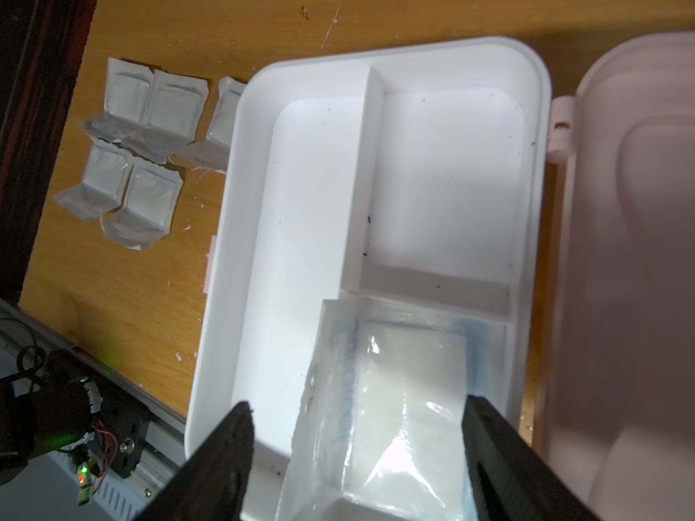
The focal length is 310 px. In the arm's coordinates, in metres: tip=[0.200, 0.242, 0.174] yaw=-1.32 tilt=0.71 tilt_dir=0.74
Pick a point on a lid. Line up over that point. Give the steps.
Lid: at (677, 249)
Going straight down, the gripper lands at: (402, 370)
Gap right in the picture: about 0.111 m
Gap up in the picture: about 0.051 m
Picture right, in the arm's axes = (cos(yaw), sin(yaw)) = (cos(-1.32), sin(-1.32)) = (0.248, -0.969)
Picture up, in the arm's axes = (-sin(yaw), cos(yaw)) = (0.969, 0.248)
Move = gap right * picture right + gap up * picture up = 0.111 * (0.248, -0.969) + 0.051 * (0.969, 0.248) = (0.077, -0.095) m
Goal = tip + move = (0.200, 0.242) + (0.077, -0.095) = (0.277, 0.147) m
Length of the move = sqrt(0.077^2 + (-0.095)^2) = 0.122 m
Lined up already (within 0.02 m)? 0.122 >= 0.02, so no
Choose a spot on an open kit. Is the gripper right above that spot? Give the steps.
Open kit: at (384, 57)
Going straight down, the gripper lands at: (402, 370)
Gap right in the picture: about 0.000 m
Gap up in the picture: about 0.136 m
Picture right, in the arm's axes = (cos(yaw), sin(yaw)) = (cos(-1.32), sin(-1.32)) = (0.248, -0.969)
Picture up, in the arm's axes = (-sin(yaw), cos(yaw)) = (0.969, 0.248)
Move = gap right * picture right + gap up * picture up = 0.000 * (0.248, -0.969) + 0.136 * (0.969, 0.248) = (0.132, 0.034) m
Goal = tip + move = (0.200, 0.242) + (0.132, 0.034) = (0.332, 0.276) m
Length of the move = sqrt(0.132^2 + 0.034^2) = 0.136 m
Lined up (within 0.02 m)? 0.136 >= 0.02, so no
